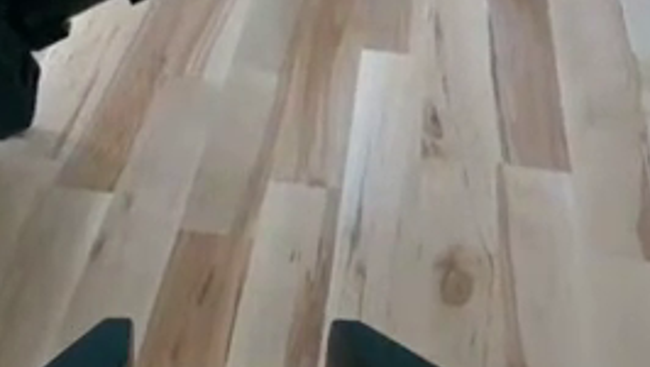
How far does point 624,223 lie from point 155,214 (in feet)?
0.891

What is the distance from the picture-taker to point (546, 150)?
53.6 centimetres

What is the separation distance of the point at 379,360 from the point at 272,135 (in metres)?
0.431

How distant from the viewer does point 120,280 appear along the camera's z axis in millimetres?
420

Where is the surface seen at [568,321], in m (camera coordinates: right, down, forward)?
(0.123, 0.072, 0.438)

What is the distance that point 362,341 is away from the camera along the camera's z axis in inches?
3.97

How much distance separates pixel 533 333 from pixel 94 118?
29.7 cm

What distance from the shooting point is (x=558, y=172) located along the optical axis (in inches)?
20.55

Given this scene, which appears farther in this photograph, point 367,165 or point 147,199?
point 367,165

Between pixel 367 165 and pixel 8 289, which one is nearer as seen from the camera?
pixel 8 289

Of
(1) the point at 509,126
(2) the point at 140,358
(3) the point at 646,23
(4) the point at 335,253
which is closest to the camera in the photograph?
(2) the point at 140,358

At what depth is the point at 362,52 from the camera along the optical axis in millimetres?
594

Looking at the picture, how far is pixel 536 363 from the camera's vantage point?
417mm

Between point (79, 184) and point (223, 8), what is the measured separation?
0.711 ft

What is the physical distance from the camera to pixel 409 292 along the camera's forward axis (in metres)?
0.439

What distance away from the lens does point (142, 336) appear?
1.297 feet

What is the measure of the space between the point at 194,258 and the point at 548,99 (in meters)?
0.277

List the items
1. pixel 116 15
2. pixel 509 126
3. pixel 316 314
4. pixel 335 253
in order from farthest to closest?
1. pixel 116 15
2. pixel 509 126
3. pixel 335 253
4. pixel 316 314

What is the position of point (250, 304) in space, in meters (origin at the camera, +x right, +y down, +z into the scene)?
(-0.040, 0.064, 0.420)

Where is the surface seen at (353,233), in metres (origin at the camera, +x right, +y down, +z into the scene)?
(0.014, 0.029, 0.464)

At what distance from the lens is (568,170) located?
52.5 cm

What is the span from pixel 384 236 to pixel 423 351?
0.079m
